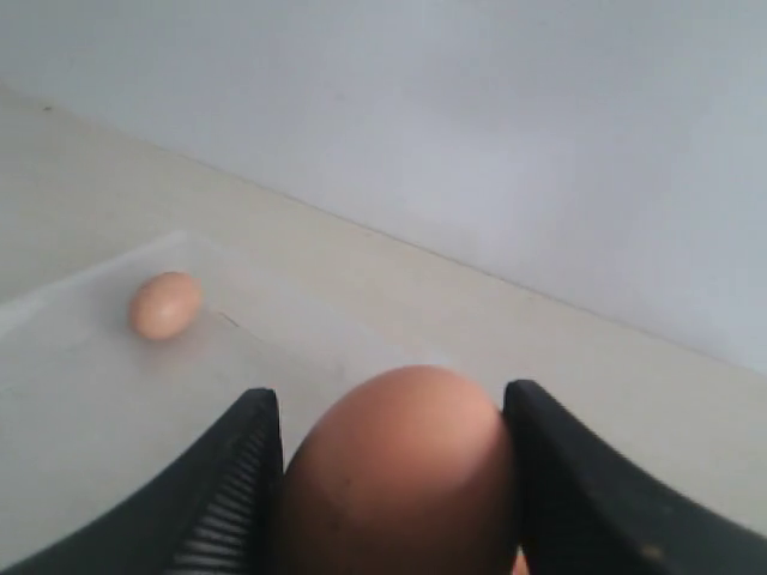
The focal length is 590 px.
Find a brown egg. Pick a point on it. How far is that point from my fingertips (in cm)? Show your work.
Where the fingertips would meet: at (389, 430), depth ≈ 12.0 cm
Brown egg: at (165, 304), depth ≈ 40.9 cm
Forward = object depth - fingertip depth = 40.9 - 12.0 = 28.9 cm
Right of the fingertips ≈ -15.0 cm
Down from the fingertips ≈ -0.6 cm
Total distance = √(forward² + right² + down²) = √(28.9² + (-15.0)² + (-0.6)²) = 32.6 cm
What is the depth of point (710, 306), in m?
0.46
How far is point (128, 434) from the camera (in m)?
0.37
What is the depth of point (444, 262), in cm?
55.1
